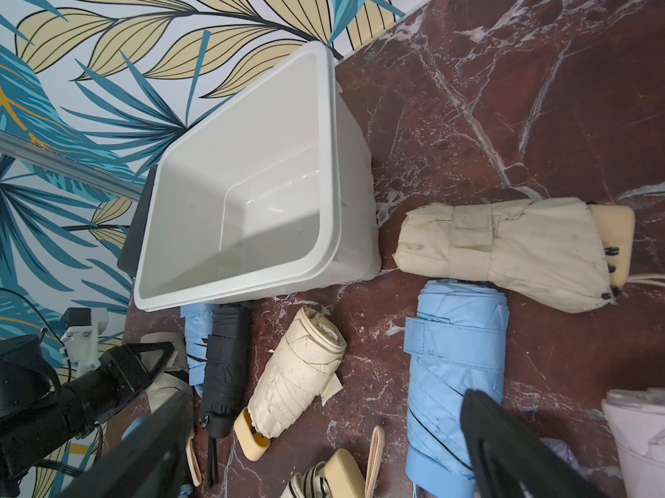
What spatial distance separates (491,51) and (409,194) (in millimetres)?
176

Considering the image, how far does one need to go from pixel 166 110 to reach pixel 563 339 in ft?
2.31

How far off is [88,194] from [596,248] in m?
0.97

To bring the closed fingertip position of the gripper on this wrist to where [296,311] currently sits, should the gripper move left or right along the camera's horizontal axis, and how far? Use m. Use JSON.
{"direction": "left", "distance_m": 0.048}

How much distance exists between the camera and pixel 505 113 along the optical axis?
0.30 metres

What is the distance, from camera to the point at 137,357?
39.3 centimetres

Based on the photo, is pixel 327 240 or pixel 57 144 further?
pixel 57 144

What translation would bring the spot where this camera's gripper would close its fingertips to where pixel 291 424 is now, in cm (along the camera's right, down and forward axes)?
(-4.8, 14.4, 23.6)

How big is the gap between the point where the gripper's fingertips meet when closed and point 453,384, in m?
0.17

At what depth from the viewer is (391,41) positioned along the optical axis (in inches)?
16.07

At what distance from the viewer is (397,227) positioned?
33.1cm

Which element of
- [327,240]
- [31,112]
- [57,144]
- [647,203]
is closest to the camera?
[327,240]

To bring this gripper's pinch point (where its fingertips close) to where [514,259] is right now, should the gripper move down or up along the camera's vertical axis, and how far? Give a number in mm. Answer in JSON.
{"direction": "up", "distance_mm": 42}

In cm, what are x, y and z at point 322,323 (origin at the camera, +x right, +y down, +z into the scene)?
(-1.1, 7.7, 31.1)

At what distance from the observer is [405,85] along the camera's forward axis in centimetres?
37.5

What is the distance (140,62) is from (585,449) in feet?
2.38

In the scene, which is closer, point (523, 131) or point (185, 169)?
point (523, 131)

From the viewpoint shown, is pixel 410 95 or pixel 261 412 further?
pixel 410 95

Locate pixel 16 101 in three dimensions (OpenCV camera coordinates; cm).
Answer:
(-60.5, -26.3, 51.8)

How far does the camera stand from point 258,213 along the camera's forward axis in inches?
18.27

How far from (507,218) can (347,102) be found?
0.30 metres

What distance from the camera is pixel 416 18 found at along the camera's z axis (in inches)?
15.48

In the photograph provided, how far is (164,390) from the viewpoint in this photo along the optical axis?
41.4cm

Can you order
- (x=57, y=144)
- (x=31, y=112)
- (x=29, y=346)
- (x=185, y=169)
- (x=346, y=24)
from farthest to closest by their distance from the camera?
(x=57, y=144) → (x=31, y=112) → (x=346, y=24) → (x=185, y=169) → (x=29, y=346)

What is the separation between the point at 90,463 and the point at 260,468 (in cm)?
54.1

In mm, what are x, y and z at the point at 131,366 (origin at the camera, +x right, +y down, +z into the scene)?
(-267, 146, 369)

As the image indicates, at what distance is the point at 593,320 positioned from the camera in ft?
0.73
